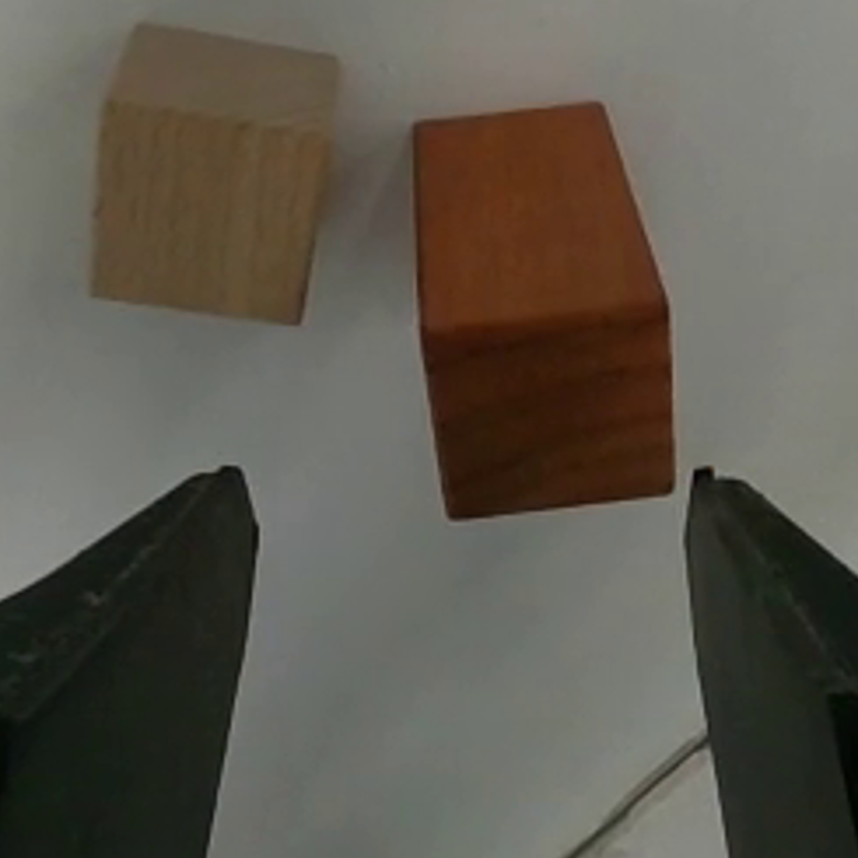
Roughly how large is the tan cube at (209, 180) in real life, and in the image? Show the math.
True span ≈ 3.8 cm
Opposite edges: (191, 310), (229, 40)
Span in the image = √((229 - 191)² + (310 - 40)²) = 273 px
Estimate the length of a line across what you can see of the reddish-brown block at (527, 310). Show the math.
True span ≈ 2.8 cm
Opposite edges: (422, 322), (662, 296)
Span in the image = √((662 - 422)² + (322 - 296)²) = 241 px
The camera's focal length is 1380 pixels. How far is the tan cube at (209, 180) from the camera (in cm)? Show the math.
Depth = focal length × true span / span in the image = 1380 × 3.8 / 273 = 19.2 cm
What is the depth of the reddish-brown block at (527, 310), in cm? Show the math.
Depth = focal length × true span / span in the image = 1380 × 2.8 / 241 = 16.0 cm
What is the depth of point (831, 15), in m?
0.203
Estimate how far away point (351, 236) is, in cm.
21.7
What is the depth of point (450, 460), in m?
0.169
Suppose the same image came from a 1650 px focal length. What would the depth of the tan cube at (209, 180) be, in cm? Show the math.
Depth = focal length × true span / span in the image = 1650 × 3.8 / 273 = 23.0 cm
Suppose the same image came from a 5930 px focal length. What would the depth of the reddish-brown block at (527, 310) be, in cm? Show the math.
Depth = focal length × true span / span in the image = 5930 × 2.8 / 241 = 68.9 cm
